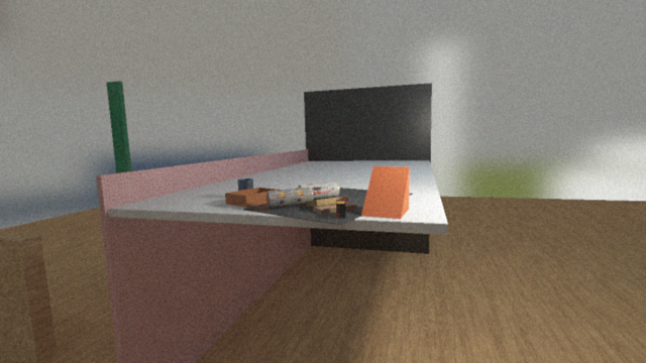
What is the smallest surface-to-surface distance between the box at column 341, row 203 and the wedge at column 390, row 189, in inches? 1.6
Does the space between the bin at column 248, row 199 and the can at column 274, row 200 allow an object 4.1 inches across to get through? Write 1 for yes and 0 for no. 0
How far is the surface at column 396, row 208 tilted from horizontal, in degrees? 46
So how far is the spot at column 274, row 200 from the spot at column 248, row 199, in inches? 4.0
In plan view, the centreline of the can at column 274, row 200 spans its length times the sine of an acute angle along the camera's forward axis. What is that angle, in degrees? 24
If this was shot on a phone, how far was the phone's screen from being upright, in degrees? 8
